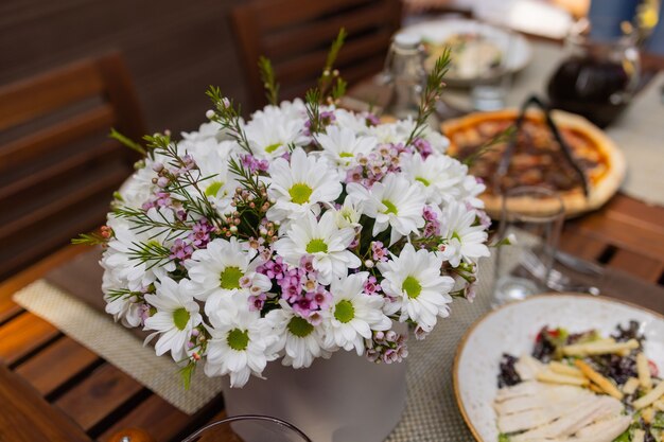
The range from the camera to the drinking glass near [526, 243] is 45 inches.
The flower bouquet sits 31 inches from the camera.
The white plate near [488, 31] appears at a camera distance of 66 inches.
